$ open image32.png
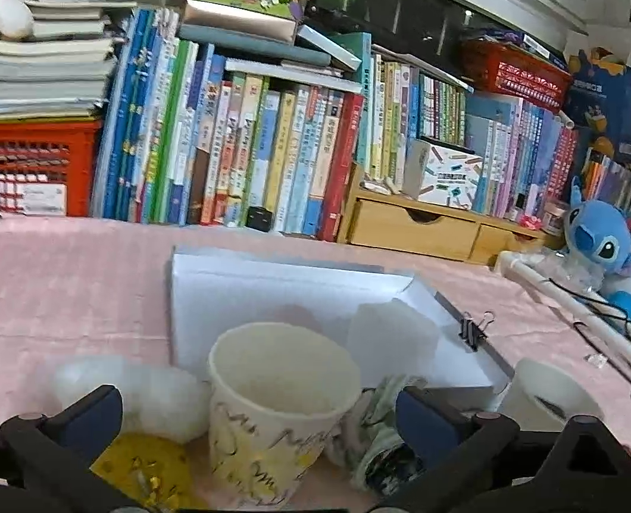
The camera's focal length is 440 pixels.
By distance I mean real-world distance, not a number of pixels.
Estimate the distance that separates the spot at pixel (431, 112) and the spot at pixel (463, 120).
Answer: ~2.8 inches.
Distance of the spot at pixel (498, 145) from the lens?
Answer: ~29.0 inches.
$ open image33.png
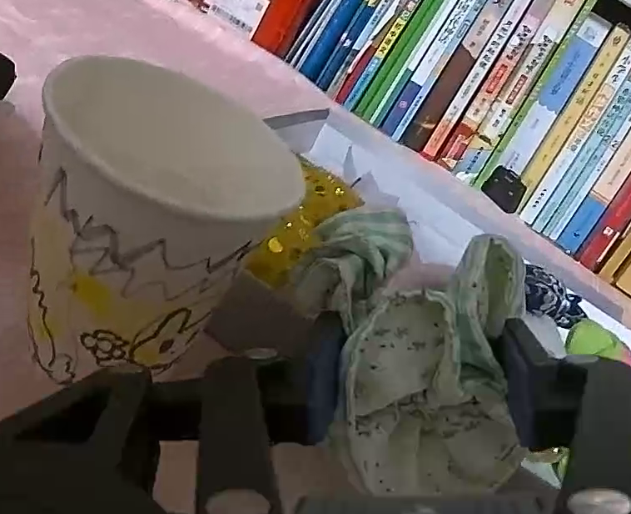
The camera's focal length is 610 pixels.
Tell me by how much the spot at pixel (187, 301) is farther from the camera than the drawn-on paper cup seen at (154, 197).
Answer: ~1.1 inches.
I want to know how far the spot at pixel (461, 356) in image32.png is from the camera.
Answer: ~17.2 inches.
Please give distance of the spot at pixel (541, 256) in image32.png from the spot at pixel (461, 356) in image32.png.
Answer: ~17.1 inches.
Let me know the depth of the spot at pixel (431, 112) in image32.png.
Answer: ~28.9 inches.
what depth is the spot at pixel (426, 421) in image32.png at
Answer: ~4.5 inches.
